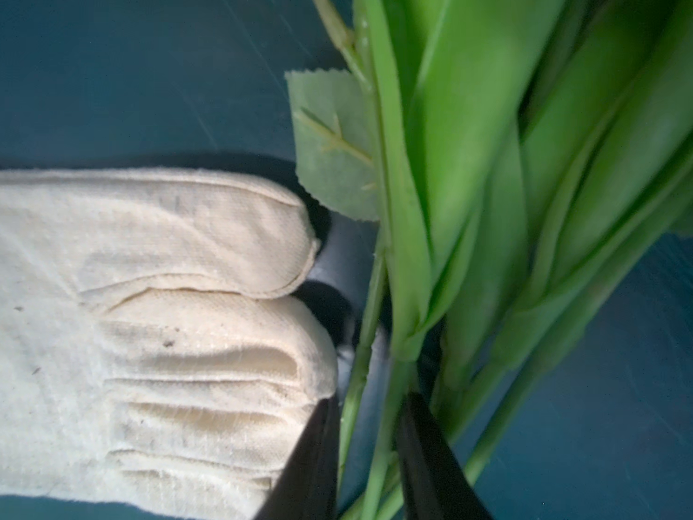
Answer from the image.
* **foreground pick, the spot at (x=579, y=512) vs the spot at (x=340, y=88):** spot at (x=340, y=88)
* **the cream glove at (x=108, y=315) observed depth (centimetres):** 11
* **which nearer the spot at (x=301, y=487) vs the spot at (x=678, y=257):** spot at (x=301, y=487)
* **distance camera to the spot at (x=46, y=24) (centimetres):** 9
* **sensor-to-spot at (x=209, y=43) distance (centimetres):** 9
